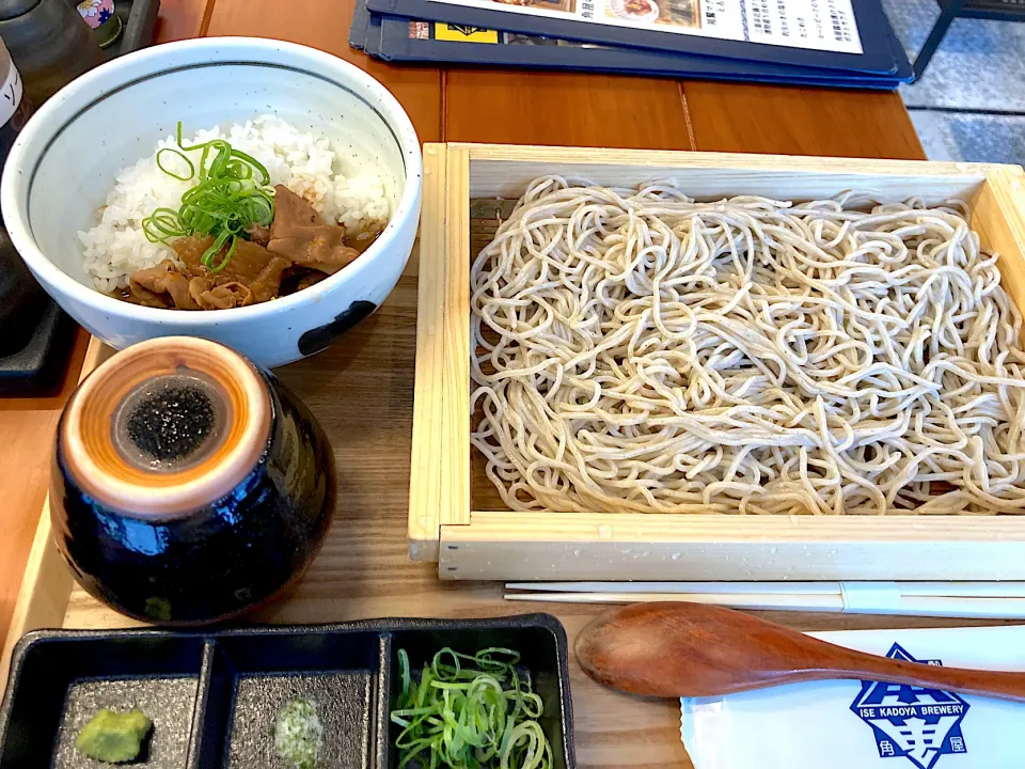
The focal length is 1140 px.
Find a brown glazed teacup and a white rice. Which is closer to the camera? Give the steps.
Brown glazed teacup: at (187, 482), depth ≈ 32.5 cm
White rice: at (253, 138), depth ≈ 42.4 cm
Compare the depths: 32.5 < 42.4
Answer: brown glazed teacup
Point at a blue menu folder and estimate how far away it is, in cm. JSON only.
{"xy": [596, 56], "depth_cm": 56.0}
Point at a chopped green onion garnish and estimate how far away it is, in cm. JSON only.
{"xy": [214, 198], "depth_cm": 39.8}
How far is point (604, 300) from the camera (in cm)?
45.6
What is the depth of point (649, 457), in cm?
42.5
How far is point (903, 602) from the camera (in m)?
0.395
